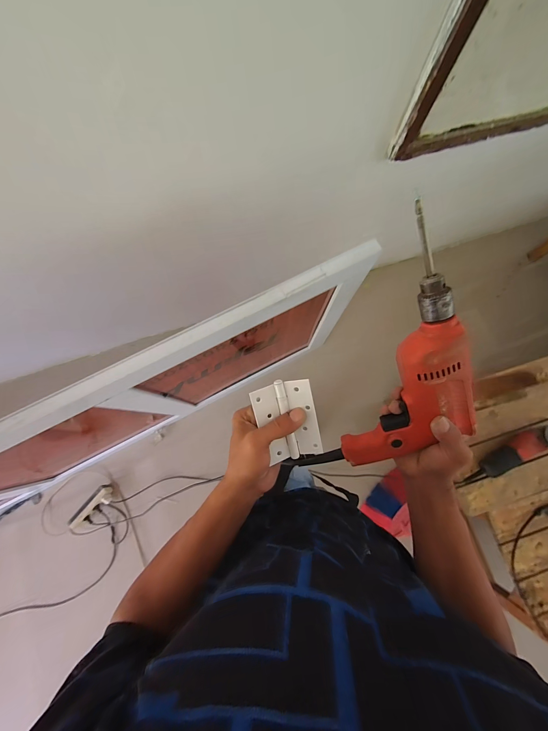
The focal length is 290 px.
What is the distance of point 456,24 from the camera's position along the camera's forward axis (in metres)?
0.530

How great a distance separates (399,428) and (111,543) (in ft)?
4.482

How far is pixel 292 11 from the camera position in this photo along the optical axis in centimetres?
64.9

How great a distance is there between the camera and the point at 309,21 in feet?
2.149

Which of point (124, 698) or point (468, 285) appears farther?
point (468, 285)

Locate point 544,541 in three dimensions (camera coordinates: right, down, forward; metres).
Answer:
(0.844, 0.549, 0.896)

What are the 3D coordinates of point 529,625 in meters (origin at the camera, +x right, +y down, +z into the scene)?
(0.845, 0.860, 0.952)

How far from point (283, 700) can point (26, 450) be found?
1.341 m

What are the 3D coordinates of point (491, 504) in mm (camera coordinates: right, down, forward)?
(691, 441, 914)

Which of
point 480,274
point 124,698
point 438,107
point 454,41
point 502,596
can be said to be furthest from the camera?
point 480,274

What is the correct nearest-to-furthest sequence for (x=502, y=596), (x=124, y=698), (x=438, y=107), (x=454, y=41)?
(x=124, y=698)
(x=454, y=41)
(x=438, y=107)
(x=502, y=596)

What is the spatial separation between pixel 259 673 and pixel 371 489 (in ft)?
3.990

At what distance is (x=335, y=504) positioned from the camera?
1.440 ft

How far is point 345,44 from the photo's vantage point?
2.204ft

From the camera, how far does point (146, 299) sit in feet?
4.504

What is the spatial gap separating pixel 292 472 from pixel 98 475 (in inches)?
46.01

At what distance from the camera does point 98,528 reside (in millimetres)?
1197

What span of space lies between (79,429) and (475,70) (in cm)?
170.8

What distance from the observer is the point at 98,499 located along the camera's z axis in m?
1.212

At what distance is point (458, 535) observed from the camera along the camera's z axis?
37.4 centimetres

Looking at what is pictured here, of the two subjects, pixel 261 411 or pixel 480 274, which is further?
pixel 480 274

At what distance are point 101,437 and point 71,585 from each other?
0.573 meters

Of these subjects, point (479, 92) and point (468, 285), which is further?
point (468, 285)
